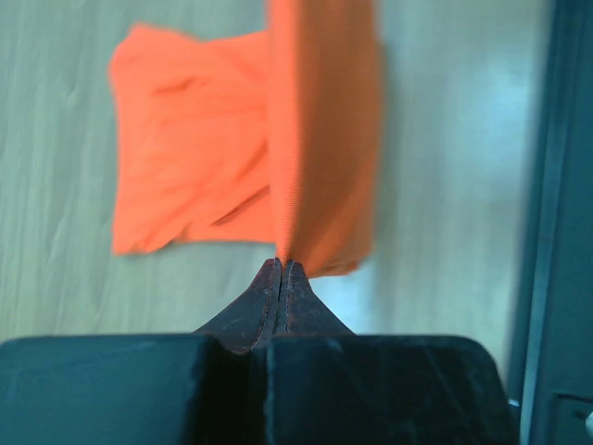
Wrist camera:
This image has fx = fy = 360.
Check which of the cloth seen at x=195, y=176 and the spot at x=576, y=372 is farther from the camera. the cloth seen at x=195, y=176
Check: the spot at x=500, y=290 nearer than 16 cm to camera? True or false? false
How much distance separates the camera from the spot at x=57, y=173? 40.1 cm
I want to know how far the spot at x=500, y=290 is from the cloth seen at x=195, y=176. 28.6 cm
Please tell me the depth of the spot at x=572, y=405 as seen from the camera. 26.5 cm
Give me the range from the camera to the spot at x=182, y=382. 3.3 cm
